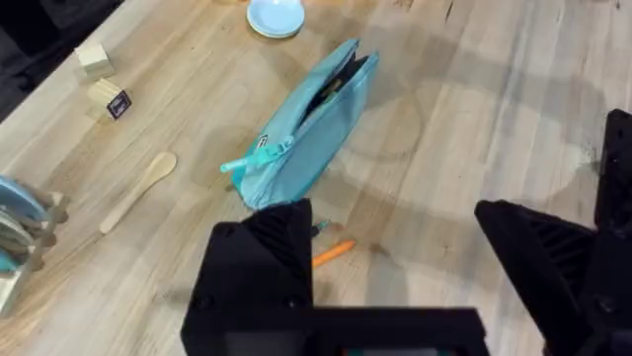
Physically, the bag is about 22 cm in length.
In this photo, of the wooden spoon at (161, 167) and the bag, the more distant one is the wooden spoon.
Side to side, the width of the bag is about 8 cm.
